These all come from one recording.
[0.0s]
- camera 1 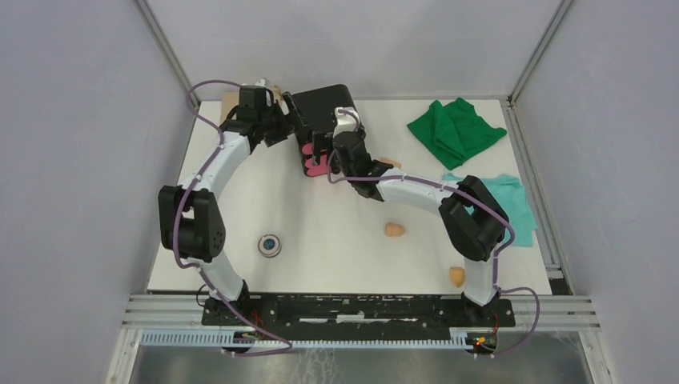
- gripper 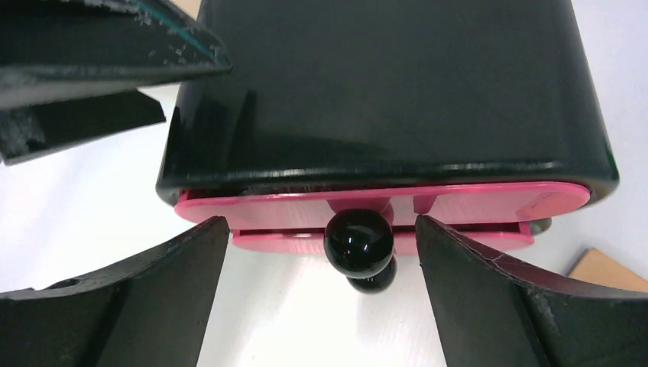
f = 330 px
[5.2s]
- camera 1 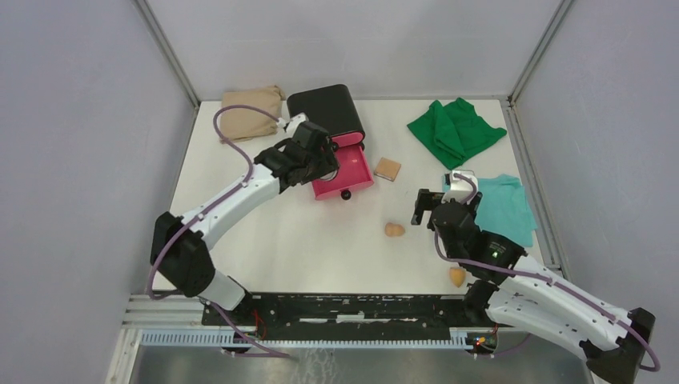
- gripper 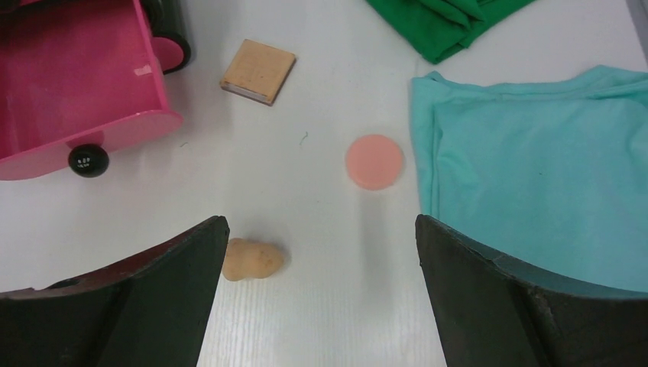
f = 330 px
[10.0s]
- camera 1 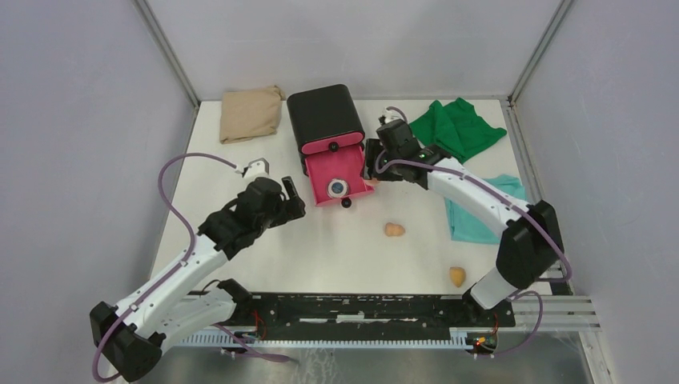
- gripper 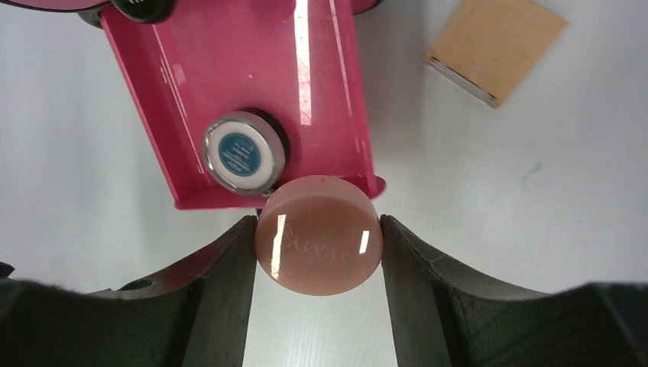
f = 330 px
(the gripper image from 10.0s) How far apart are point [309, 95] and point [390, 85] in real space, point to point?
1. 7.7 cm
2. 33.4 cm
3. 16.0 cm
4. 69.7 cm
1. 7.7 cm
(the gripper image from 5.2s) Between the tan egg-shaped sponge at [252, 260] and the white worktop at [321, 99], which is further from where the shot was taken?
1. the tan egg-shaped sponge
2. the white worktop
2. the white worktop
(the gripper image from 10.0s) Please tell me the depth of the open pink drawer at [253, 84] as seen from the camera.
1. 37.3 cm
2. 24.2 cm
2. 24.2 cm
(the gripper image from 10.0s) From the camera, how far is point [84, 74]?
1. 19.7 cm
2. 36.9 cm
2. 36.9 cm
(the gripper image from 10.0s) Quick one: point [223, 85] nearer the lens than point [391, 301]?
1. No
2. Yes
1. No
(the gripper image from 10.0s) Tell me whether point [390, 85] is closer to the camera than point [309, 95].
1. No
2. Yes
1. No
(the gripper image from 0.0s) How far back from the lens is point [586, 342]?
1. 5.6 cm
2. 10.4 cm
1. 5.6 cm
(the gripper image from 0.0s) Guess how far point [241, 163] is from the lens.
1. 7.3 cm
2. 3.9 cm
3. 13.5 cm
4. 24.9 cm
3. 13.5 cm
